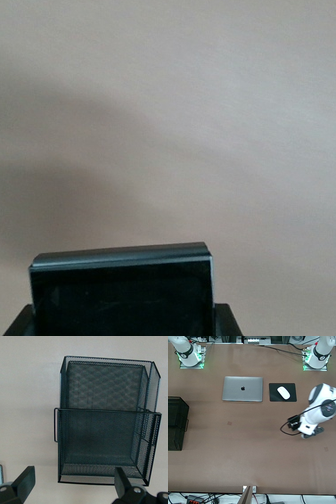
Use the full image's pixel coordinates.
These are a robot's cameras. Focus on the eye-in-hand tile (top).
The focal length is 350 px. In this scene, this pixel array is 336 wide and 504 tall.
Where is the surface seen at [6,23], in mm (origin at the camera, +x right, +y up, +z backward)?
(-118, 105, -250)

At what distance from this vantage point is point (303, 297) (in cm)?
33.0

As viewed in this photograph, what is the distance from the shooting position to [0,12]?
0.814ft

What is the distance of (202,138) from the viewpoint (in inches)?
11.24

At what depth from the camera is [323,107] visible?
292 millimetres

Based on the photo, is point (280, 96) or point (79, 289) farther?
point (280, 96)

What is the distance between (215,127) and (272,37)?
81 millimetres

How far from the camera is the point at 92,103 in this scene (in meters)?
0.269

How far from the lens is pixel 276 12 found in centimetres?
27.1

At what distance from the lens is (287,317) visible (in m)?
0.333

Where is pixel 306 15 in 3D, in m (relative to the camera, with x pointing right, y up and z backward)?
(0.105, 0.117, -0.275)

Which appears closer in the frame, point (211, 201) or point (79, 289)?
point (79, 289)

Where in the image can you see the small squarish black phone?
[120,318]

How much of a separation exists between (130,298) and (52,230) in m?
0.177

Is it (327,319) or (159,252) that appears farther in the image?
(327,319)

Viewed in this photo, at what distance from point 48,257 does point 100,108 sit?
0.524 feet

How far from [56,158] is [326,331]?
30.8 cm

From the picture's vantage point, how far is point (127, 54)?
0.869ft
